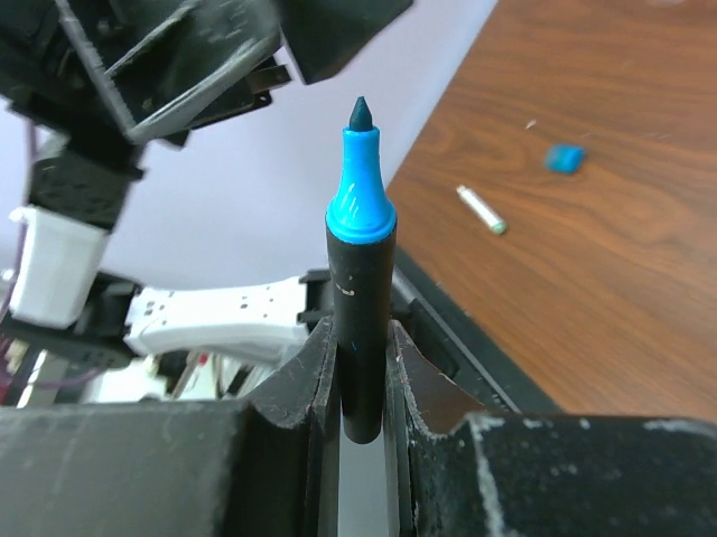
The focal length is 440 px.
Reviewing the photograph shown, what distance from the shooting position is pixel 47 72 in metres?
0.240

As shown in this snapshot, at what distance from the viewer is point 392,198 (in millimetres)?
715

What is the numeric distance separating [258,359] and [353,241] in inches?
28.28

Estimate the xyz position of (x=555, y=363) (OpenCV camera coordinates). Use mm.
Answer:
(166, 78, 388)

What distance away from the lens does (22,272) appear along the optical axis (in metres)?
0.366

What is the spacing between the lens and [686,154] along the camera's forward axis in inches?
13.94

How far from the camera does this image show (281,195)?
71.9cm

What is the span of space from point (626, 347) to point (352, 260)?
0.325m

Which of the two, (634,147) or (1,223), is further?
(1,223)

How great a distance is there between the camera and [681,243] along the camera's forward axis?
0.335 m

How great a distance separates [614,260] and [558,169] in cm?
12.0

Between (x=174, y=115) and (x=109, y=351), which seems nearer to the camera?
(x=174, y=115)

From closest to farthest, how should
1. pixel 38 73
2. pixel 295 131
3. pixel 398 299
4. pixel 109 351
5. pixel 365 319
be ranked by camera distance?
pixel 365 319, pixel 38 73, pixel 109 351, pixel 398 299, pixel 295 131

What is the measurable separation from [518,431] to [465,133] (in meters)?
0.628

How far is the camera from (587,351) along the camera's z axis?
0.368 meters

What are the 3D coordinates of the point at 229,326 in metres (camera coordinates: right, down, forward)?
(-0.146, 0.053, 0.464)

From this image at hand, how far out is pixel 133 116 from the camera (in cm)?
16.3
